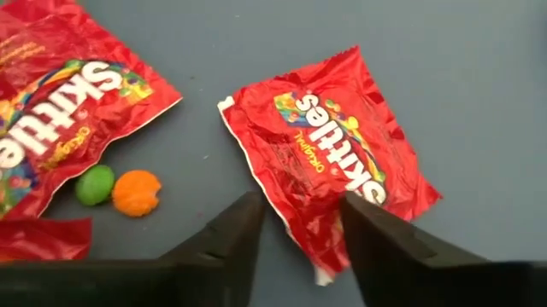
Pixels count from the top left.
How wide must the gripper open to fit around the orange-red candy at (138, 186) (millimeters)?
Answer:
15 millimeters
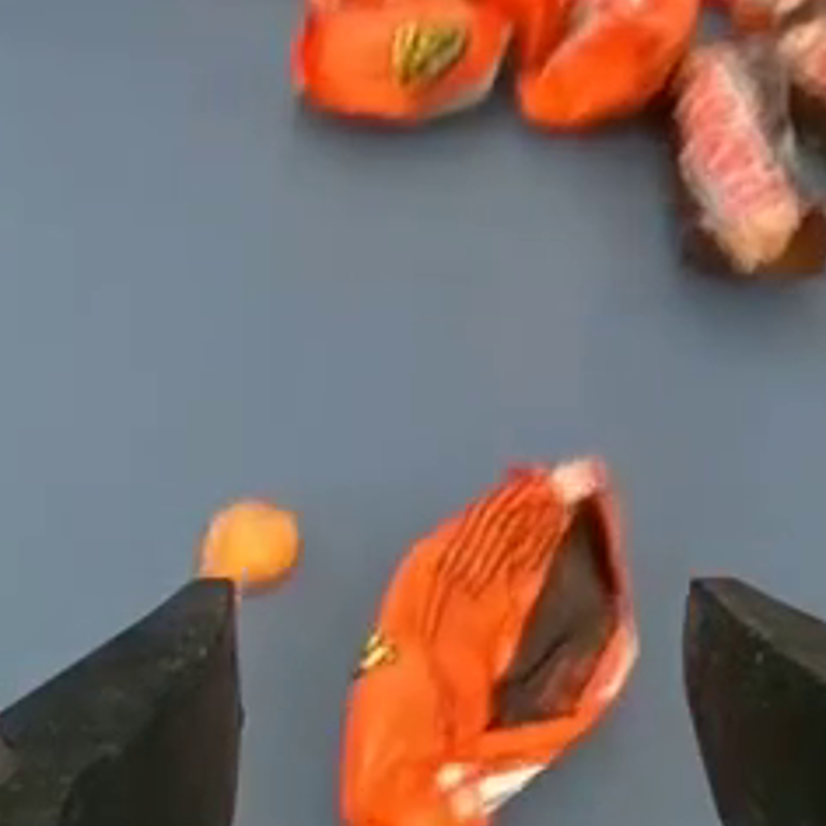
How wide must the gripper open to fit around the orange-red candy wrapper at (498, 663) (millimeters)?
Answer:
39 millimeters
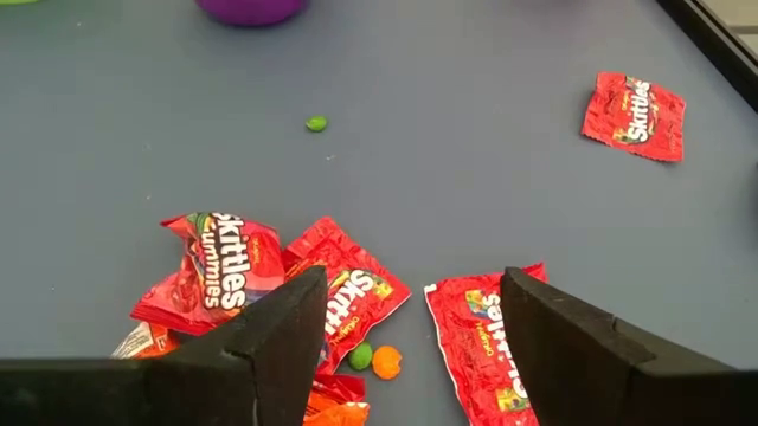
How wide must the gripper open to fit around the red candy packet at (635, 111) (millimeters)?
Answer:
73 millimeters
